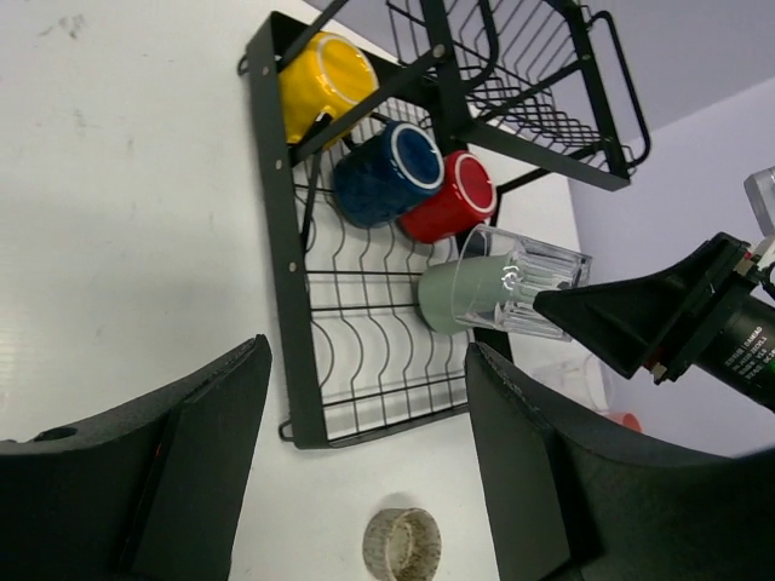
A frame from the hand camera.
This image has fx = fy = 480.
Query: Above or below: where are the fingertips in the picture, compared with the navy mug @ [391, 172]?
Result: In the picture, the fingertips are below the navy mug @ [391, 172].
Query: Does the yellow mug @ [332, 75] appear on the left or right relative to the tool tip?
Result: The side of the gripper that the yellow mug @ [332, 75] is on is the left.
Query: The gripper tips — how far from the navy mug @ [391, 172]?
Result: From the end effector fingertips to the navy mug @ [391, 172] it is 33.4 cm.
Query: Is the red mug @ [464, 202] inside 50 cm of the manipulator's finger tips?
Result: Yes.
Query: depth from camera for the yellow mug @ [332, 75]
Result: The estimated depth of the yellow mug @ [332, 75] from the camera is 41.9 cm.
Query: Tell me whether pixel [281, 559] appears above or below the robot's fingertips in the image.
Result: In the image, pixel [281, 559] is below the robot's fingertips.
